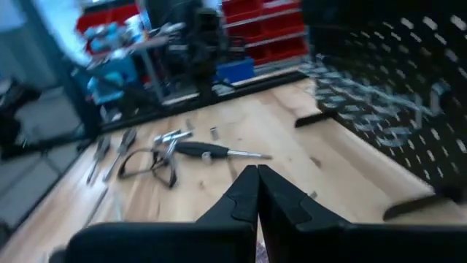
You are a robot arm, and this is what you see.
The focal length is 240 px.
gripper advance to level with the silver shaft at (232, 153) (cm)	30.3
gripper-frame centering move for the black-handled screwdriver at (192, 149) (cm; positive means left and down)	[9.4, 13.6]
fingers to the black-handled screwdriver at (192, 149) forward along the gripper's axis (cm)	32.3
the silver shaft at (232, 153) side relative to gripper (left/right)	left
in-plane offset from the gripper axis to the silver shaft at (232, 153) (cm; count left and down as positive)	[1.5, 13.4]
